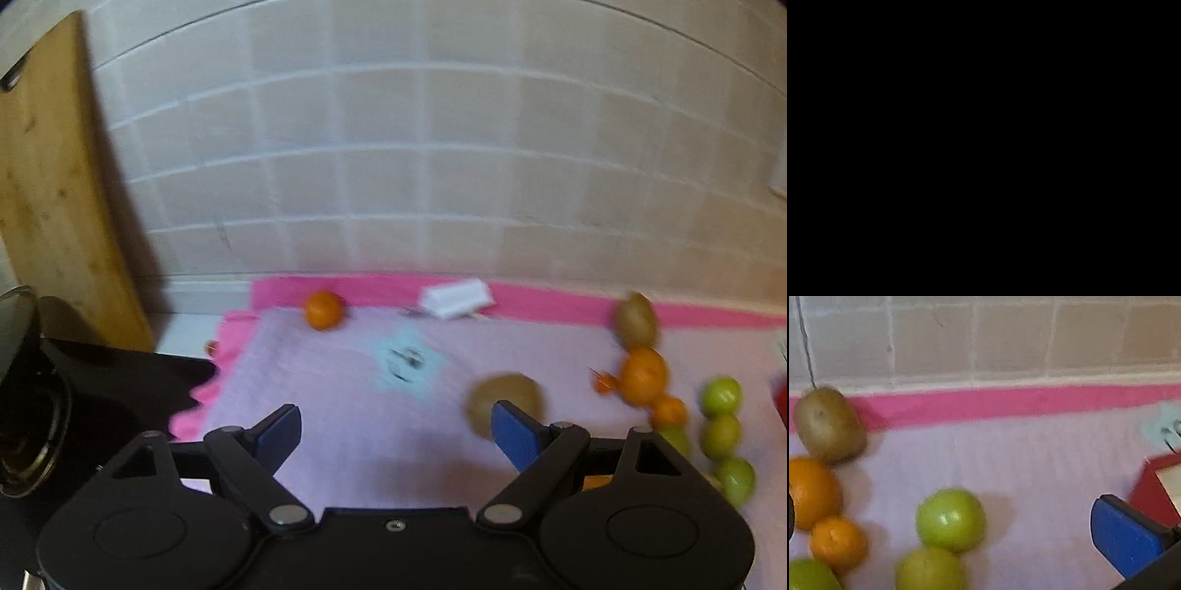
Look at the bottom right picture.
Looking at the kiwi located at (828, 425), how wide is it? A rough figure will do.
Approx. 56 mm.
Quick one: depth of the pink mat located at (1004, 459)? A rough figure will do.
Approx. 398 mm.
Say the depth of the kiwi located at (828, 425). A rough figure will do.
Approx. 376 mm.
